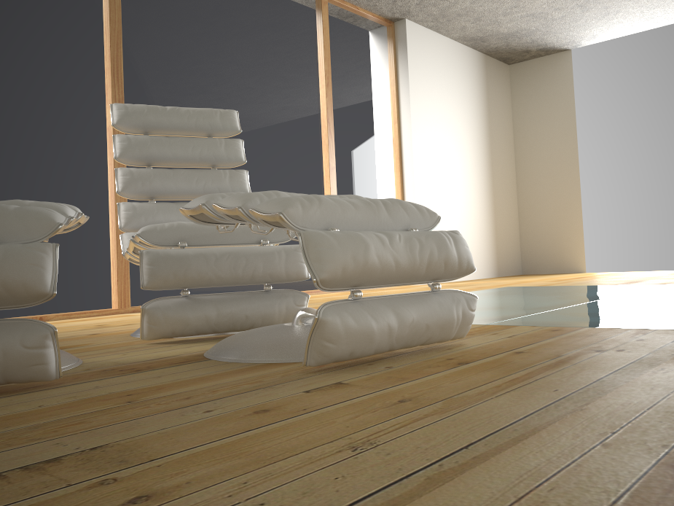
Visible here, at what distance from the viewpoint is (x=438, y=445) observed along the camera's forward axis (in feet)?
2.61

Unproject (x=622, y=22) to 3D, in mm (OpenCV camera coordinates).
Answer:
(2793, -2254, 6195)

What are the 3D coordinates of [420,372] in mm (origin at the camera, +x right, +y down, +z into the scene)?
(168, 241, 1313)

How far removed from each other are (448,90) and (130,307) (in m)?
3.98

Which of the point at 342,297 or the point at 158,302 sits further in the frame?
the point at 342,297

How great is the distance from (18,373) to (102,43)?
2924mm

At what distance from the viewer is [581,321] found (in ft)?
6.87

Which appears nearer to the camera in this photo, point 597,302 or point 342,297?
point 597,302

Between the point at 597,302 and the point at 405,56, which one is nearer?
the point at 597,302

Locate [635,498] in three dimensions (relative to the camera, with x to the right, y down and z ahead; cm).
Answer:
(27, 22, 59)

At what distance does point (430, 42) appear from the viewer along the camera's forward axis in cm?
617

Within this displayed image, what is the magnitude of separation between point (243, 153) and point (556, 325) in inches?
62.7

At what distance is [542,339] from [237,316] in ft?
3.20

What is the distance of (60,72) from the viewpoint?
3546 millimetres

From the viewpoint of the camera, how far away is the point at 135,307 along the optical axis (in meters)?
3.81

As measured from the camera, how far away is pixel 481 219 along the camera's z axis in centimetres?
675

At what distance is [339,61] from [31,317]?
319 centimetres

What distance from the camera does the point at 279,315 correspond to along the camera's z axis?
2.20m

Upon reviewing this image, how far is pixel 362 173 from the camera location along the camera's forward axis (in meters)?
5.52

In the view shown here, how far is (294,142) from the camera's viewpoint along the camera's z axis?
491 cm

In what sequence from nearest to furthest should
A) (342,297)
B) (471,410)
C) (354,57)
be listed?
(471,410)
(342,297)
(354,57)

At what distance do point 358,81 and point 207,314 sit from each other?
3.88 meters

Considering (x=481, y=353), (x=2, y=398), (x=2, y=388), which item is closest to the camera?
(x=2, y=398)
